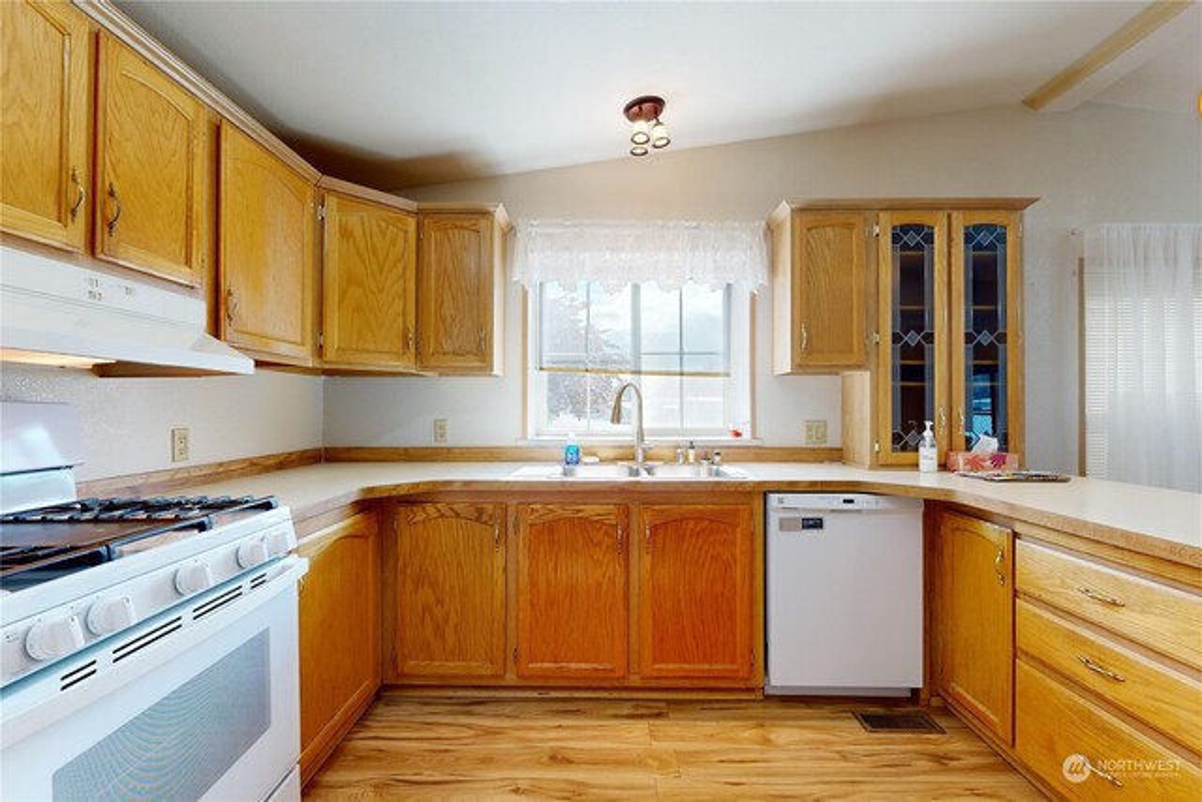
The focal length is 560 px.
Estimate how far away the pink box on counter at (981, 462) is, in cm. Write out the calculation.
Edges: (945, 461), (1018, 461)
Real size ≈ 31.3 cm
Size in pixels = 1018 - 945 = 73 px
Depth = focal length · real size / size in pixels = 560 · 31.3 / 73 = 240.1 cm
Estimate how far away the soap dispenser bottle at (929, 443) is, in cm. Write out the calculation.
Edges: (927, 420), (927, 472)
Real size ≈ 22.4 cm
Size in pixels = 472 - 420 = 52 px
Depth = focal length · real size / size in pixels = 560 · 22.4 / 52 = 241.2 cm
